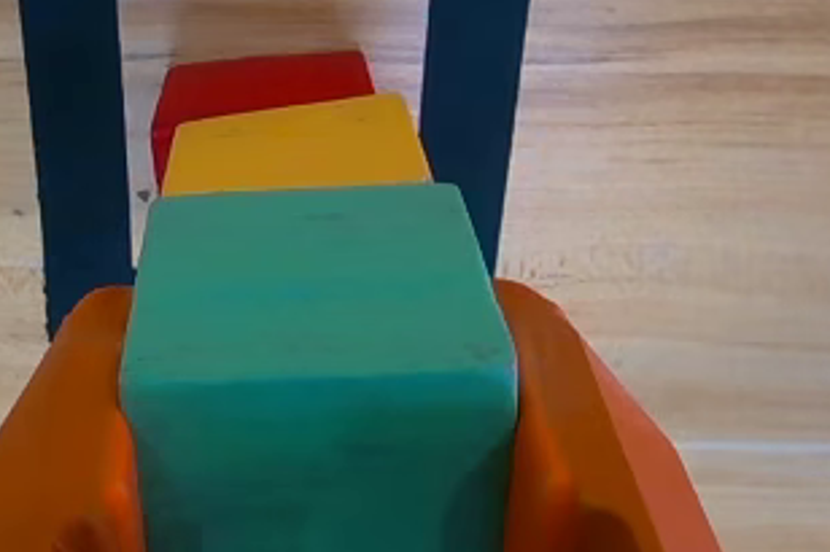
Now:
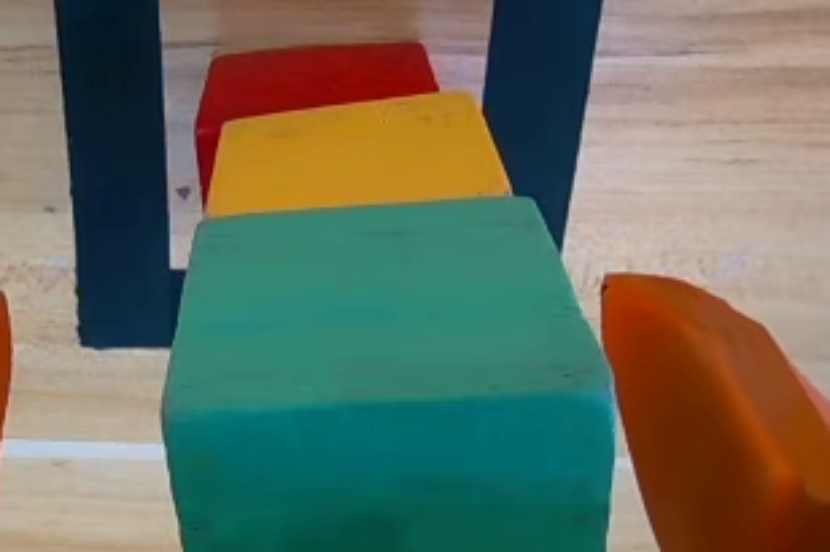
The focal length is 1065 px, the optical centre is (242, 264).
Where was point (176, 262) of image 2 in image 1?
[136, 259]
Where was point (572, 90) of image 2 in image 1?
[502, 94]
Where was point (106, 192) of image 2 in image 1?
[71, 196]
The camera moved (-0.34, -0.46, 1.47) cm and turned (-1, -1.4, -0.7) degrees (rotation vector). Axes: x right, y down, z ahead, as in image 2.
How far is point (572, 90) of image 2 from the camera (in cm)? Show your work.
Match in image 1: (502, 94)
Lens distortion: small
Without the rotation = (502, 94) rotated by (1, 1.4, 0.7) degrees = (533, 77)
Disparity in x = 533 - 572 = -39 px
Pixels from centre = 533 - 242 = 291 px
Depth = (focal length * move right - pixels from centre * move ahead) / disparity = (1065 * (-0.34) - 291 * 1.47) / (-39) = (-362.1 - 427.77) / (-39) = -789.87 / (-39) = 20.3 cm
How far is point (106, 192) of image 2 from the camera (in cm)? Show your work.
Match in image 1: (71, 196)
Lens distortion: small
Without the rotation = (71, 196) rotated by (1, 1.4, 0.7) degrees = (98, 176)
Disparity in y = 176 - 192 = -16 px
Pixels from centre = 176 - 264 = -88 px
Depth = (focal length * move down - pixels from centre * move ahead) / disparity = (1065 * (-0.46) - (-88) * 1.47) / (-16) = (-489.9 - (-129.36)) / (-16) = -360.54 / (-16) = 22.5 cm
